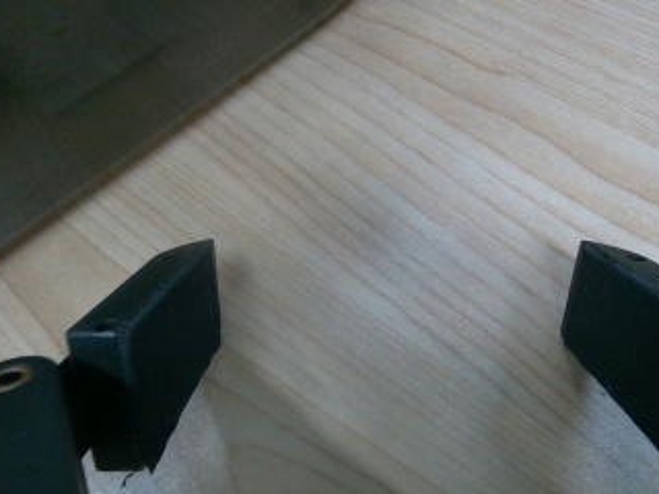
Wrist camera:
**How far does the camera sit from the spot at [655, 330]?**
6.6 cm.

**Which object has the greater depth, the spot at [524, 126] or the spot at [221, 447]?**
The spot at [524, 126].

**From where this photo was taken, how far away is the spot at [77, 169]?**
12.4 cm.

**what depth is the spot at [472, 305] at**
10.4 cm.

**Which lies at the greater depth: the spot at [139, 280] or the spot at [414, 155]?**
The spot at [414, 155].

